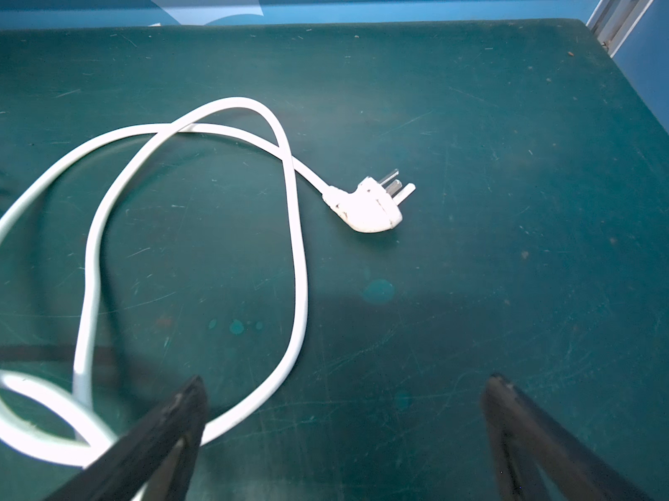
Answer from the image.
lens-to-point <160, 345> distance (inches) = 6
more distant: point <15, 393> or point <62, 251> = point <62, 251>
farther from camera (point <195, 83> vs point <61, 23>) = point <61, 23>
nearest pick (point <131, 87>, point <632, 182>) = point <632, 182>
